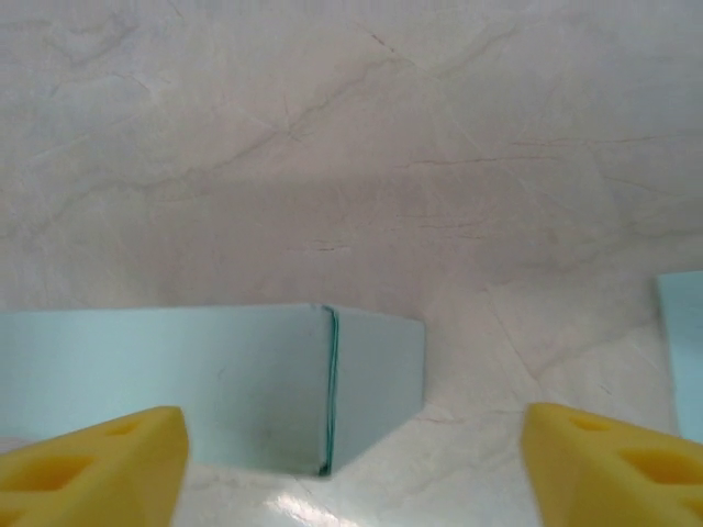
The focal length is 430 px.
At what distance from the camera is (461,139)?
20.4 cm

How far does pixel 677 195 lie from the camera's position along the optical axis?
169mm

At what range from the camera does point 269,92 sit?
0.251m

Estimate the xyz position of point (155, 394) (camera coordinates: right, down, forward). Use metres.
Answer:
(-0.054, 0.037, 0.122)

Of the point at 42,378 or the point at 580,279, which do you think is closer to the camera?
the point at 42,378

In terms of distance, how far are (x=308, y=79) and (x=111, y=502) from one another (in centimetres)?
22.6

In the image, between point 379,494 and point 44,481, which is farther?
point 379,494

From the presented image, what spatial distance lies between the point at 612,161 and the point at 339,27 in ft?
0.516

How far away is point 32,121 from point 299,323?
1.140ft

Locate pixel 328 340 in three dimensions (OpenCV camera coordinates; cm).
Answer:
(-0.4, 1.9, 10.6)

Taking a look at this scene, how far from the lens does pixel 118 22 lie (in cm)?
31.1

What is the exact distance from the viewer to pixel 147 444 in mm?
78

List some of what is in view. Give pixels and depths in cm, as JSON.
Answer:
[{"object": "box", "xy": [221, 379], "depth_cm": 11.4}]

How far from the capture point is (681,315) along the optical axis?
0.162 meters

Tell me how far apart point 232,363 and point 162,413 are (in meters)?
0.029

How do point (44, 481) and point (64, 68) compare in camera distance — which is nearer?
point (44, 481)

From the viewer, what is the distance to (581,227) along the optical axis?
7.09 inches

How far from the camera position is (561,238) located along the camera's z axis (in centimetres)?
18.2
